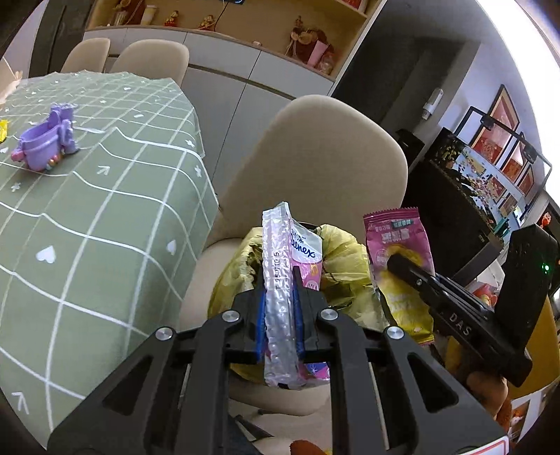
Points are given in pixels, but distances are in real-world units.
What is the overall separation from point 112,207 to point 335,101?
1.695 feet

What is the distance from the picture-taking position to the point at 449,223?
1202 millimetres

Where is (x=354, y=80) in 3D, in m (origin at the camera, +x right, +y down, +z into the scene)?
(0.968, -1.814, 2.169)

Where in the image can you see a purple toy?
[49,140]

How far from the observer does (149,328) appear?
11.1 cm

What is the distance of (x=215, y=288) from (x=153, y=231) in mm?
124

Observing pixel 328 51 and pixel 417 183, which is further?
pixel 417 183

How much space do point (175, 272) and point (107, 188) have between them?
0.093 meters

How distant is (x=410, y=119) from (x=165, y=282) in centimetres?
263.5

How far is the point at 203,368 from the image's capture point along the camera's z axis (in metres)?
0.051

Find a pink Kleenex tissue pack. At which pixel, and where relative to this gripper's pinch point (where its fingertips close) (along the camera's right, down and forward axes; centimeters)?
(280, 280), offset (0.2, -0.7, -2.8)

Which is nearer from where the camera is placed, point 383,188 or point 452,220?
point 383,188

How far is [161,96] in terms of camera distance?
1.045 feet

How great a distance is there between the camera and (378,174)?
477 millimetres

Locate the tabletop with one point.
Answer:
[88,217]

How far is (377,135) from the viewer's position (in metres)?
0.459

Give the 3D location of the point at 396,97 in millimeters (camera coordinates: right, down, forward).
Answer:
(1569, -1663, 2161)

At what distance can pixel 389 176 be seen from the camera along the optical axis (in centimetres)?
47.3

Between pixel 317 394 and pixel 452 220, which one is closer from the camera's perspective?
pixel 317 394

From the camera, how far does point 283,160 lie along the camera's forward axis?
488mm
